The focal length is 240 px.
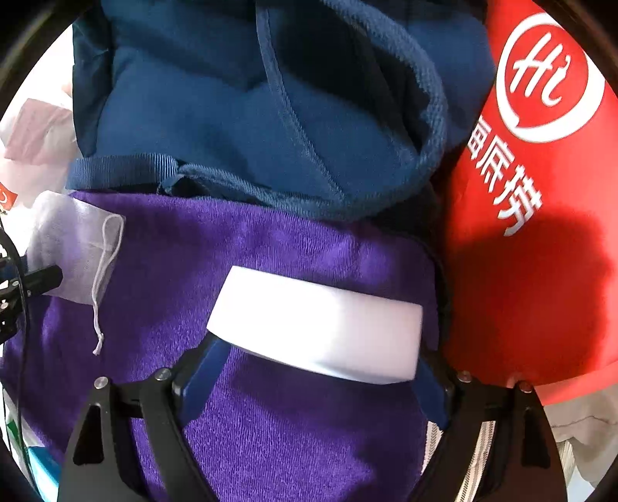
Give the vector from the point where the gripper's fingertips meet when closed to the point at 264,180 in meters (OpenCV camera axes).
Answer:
(-0.032, -0.089, 0.013)

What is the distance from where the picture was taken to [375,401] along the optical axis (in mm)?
112

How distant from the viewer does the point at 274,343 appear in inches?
3.28

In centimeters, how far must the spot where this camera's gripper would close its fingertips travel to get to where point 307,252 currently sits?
4.3

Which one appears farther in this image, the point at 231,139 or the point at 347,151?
the point at 231,139

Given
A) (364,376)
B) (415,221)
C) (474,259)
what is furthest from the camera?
(415,221)

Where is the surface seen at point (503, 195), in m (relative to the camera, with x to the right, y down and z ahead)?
(0.093, -0.033, 0.085)

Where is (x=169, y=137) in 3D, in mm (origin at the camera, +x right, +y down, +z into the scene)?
(-110, -96, 139)

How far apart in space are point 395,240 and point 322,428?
0.112 meters

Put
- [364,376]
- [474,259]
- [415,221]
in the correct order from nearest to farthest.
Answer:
[364,376] < [474,259] < [415,221]

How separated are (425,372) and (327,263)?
0.251 ft

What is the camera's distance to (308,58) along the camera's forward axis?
95 millimetres

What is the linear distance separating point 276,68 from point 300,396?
189mm

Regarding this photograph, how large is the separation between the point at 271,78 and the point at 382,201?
11.8 centimetres

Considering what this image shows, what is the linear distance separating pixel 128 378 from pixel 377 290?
6.48 inches

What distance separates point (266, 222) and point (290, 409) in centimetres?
10.4

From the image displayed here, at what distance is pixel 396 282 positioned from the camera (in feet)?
0.396

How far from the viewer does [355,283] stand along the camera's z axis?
0.411 ft

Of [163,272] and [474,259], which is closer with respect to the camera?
[474,259]

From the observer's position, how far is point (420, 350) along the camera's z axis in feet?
0.279

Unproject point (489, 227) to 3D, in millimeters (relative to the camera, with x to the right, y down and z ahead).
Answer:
(90, -18, 96)

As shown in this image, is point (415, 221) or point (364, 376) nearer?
point (364, 376)

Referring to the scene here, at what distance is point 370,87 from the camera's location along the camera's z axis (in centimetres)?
9.3

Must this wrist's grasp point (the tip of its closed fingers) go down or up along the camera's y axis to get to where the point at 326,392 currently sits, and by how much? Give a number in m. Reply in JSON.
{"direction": "down", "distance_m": 0.034}

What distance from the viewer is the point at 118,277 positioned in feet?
0.444

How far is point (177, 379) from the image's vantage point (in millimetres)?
66

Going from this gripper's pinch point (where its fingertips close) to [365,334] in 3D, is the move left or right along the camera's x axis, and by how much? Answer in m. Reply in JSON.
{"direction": "right", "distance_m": 0.018}
